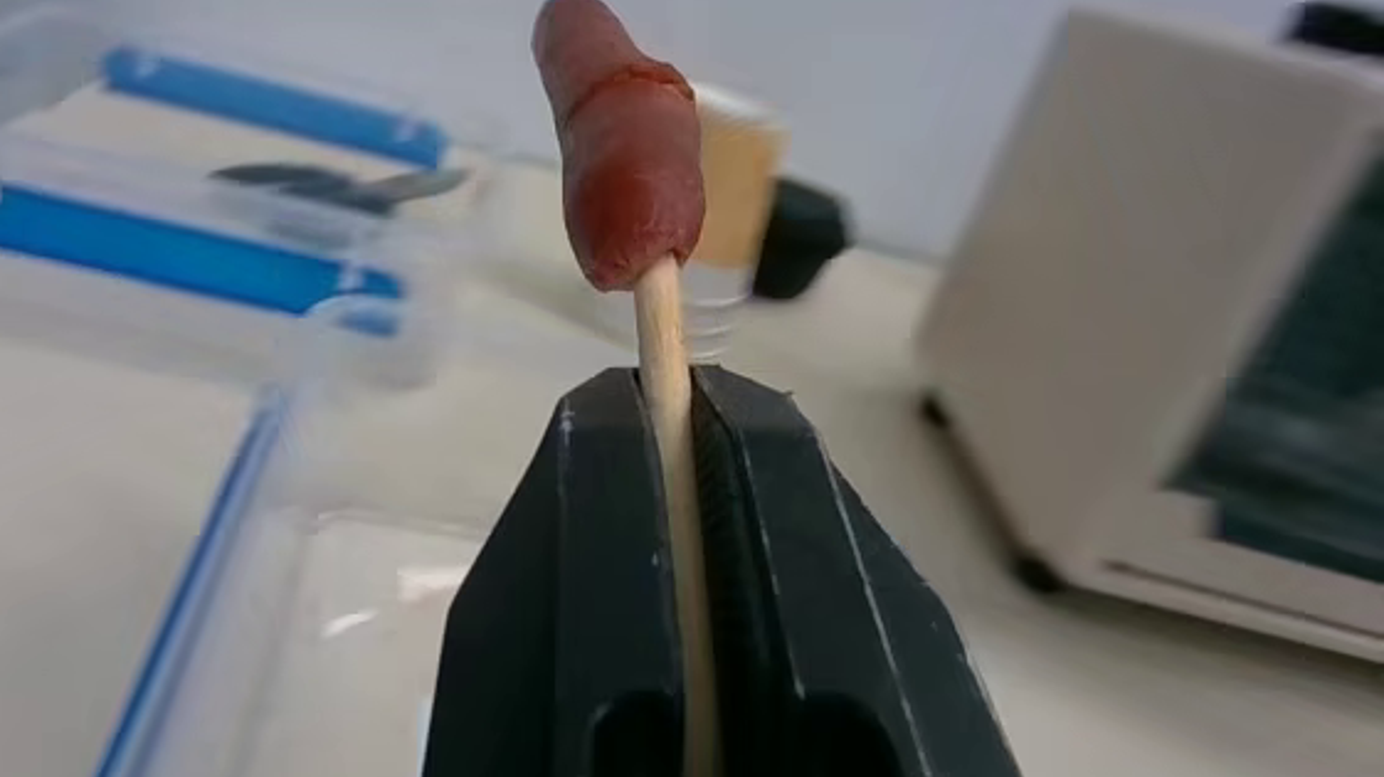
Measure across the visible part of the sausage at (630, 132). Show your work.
True span ≈ 1.8 cm
Edge pixels: (561, 145), (696, 120)
Span in the image = √((696 - 561)² + (145 - 120)²) = 137 px
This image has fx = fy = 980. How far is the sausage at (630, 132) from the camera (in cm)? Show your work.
Distance = focal length · true span / span in the image = 980 · 1.8 / 137 = 12.9 cm
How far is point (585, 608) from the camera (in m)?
0.061
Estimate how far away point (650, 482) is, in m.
0.072
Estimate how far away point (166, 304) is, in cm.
31.1
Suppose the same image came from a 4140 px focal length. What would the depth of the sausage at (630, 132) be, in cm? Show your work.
Distance = focal length · true span / span in the image = 4140 · 1.8 / 137 = 54.4 cm
